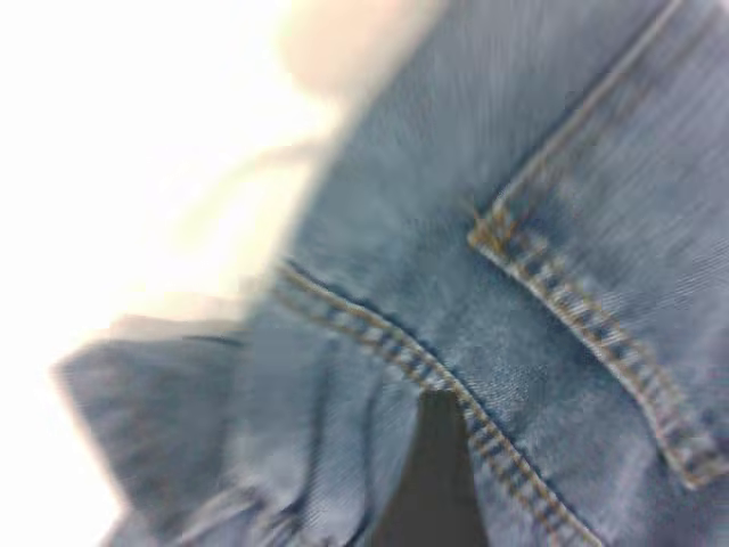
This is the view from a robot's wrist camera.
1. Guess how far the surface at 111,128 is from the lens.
It's about 11.9 inches away.
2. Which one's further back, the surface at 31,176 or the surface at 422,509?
The surface at 31,176 is further away.
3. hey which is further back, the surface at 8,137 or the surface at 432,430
The surface at 8,137, I'd say.
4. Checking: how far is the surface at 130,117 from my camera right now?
It's 11.8 inches away.
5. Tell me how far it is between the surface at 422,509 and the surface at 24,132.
I'd say 11.2 inches.
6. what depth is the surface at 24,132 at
The camera is 12.1 inches from the surface at 24,132.
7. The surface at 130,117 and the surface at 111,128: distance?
That's roughly 0.4 inches.
